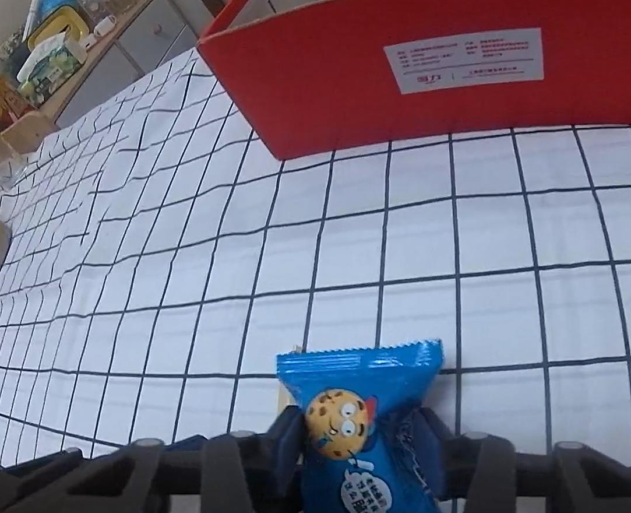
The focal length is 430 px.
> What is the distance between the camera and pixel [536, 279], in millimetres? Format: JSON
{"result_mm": 180}
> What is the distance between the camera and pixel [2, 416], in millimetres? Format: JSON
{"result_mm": 315}
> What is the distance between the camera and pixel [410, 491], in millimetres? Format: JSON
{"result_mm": 112}
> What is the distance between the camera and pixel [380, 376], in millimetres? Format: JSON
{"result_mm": 136}
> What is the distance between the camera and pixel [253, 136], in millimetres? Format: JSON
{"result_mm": 335}
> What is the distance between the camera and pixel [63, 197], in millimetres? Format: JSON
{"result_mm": 465}
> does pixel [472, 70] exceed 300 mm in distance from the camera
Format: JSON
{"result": false}
